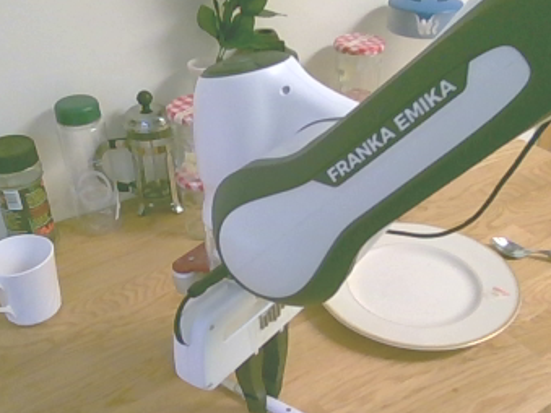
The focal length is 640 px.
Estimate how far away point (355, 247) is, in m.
0.365
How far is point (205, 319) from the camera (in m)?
0.505
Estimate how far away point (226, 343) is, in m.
0.536
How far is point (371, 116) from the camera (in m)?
0.329
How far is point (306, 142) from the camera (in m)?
0.413
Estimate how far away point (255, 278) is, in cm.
39.4
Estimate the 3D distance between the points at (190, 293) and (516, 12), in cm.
30.7
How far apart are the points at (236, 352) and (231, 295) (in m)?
0.056
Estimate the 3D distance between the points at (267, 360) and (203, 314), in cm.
15.3
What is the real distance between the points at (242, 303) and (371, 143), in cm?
23.7
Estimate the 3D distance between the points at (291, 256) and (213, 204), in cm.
15.3
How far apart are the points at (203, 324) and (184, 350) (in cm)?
3.3
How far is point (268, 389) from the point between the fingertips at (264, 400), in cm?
1.3
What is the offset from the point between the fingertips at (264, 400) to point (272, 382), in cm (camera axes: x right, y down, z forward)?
0.8, -1.9, -0.4
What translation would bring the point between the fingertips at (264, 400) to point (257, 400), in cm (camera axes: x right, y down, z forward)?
-0.6, -0.6, -3.1
